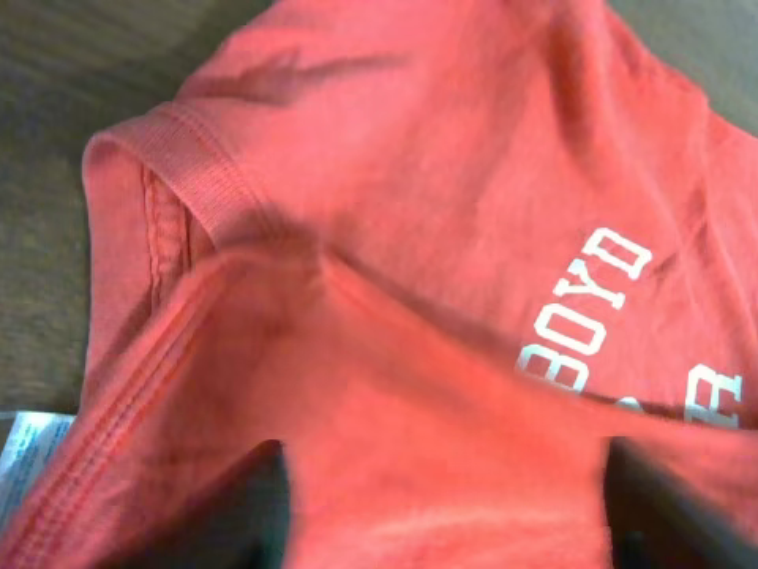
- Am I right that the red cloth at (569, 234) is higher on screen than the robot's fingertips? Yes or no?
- Yes.
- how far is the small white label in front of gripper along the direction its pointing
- Roughly 1.4 inches.
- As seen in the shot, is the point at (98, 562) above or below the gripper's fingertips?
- Below.
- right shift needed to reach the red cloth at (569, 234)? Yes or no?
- Yes.
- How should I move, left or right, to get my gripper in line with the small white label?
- Left.
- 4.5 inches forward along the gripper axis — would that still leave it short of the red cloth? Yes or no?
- Yes.
